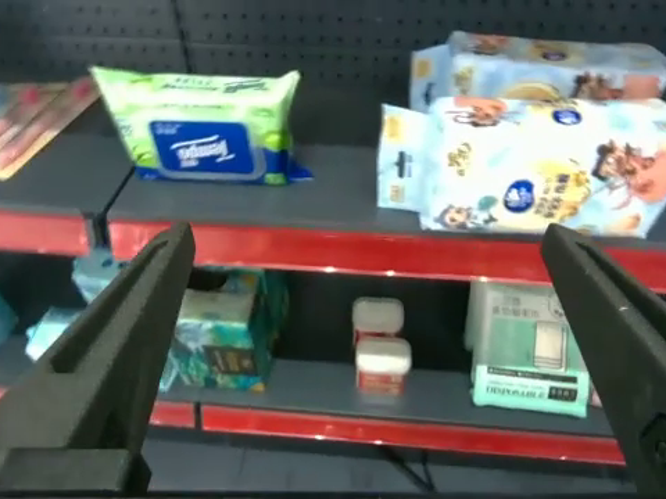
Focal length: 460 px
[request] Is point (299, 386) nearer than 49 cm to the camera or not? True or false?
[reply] false
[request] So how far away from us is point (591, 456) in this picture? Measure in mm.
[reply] 712 mm or so.
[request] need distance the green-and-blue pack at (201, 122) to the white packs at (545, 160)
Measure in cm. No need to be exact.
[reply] Looks like 30 cm.
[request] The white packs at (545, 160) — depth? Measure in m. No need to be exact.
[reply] I'd estimate 0.36 m.
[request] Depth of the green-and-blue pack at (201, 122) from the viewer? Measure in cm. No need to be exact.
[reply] Around 42 cm.
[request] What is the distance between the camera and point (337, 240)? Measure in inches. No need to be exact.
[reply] Roughly 17 in.
